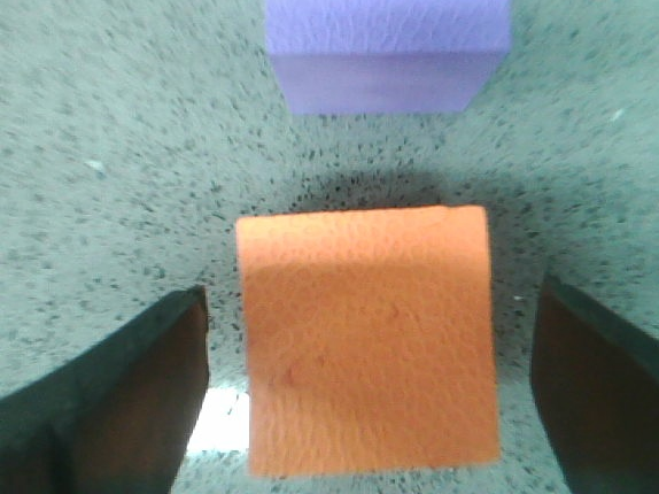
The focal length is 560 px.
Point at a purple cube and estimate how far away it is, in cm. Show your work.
Pixel: (381, 28)
Endpoints: (266, 28), (509, 28)
Apparent size = 509 - 266 = 243 px
Actual size ≈ 6.0 cm
Depth = focal length × actual size / apparent size = 560 × 6.0 / 243 = 13.8 cm
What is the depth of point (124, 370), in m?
0.08
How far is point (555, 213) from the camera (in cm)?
19.6
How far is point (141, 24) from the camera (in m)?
0.20
